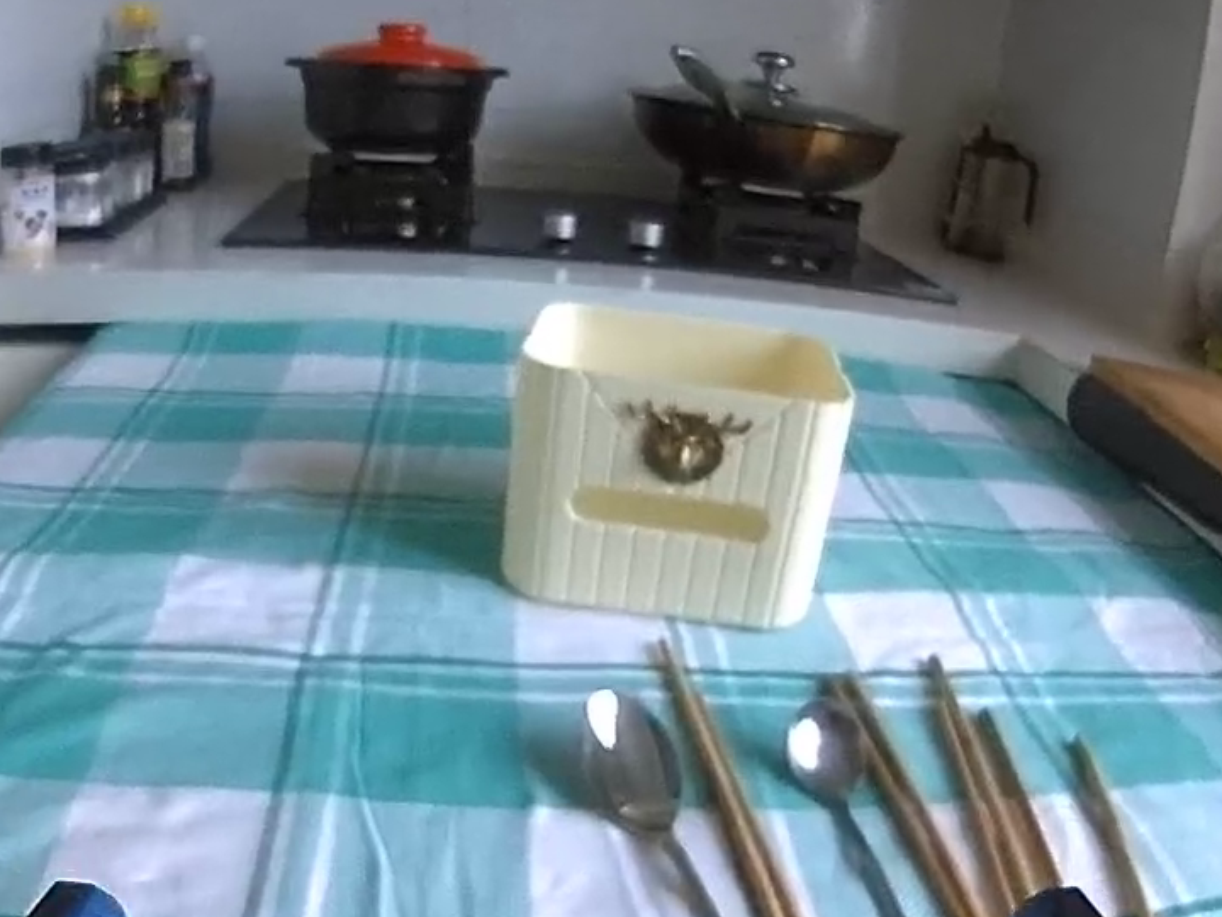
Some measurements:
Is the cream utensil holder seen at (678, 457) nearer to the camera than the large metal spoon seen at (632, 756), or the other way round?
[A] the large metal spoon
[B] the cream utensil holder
[A]
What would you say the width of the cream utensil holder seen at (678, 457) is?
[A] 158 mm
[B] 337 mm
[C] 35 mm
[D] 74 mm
[A]
